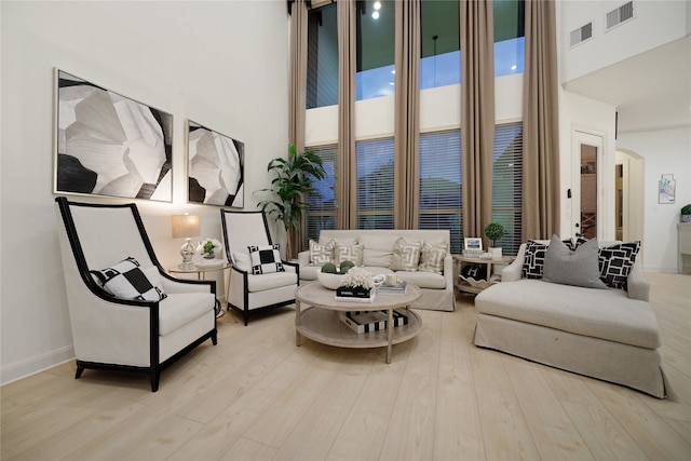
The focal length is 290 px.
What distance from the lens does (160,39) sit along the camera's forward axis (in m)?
2.85

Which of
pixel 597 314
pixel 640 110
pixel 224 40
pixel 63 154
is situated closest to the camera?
pixel 597 314

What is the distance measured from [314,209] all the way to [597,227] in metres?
4.23

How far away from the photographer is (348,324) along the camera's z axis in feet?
7.44

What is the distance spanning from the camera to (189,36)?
125 inches

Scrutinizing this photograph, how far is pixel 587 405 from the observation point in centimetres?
155

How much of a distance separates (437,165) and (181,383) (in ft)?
12.8

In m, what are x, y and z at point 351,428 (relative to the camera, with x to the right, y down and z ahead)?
(0.03, 0.96, 1.39)

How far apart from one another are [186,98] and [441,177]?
3.38 metres

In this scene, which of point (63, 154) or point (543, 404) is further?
point (63, 154)

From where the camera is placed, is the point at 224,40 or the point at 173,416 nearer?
the point at 173,416

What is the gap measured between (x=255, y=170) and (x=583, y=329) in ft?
13.3

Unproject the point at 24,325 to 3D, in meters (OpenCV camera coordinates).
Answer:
(-2.16, 0.64, 1.92)

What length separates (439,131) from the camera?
4.18 metres

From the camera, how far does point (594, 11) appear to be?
330 centimetres

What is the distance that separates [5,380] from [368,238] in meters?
3.41

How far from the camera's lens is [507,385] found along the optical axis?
5.72 ft

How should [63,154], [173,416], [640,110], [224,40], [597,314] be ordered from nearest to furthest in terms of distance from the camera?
[173,416] < [597,314] < [63,154] < [224,40] < [640,110]

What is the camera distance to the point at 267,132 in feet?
14.7

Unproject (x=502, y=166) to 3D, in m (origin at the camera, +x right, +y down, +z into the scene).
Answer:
(2.12, -0.86, 3.86)

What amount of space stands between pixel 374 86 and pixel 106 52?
3368 millimetres

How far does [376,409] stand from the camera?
4.99ft

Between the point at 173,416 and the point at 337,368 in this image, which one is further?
the point at 337,368
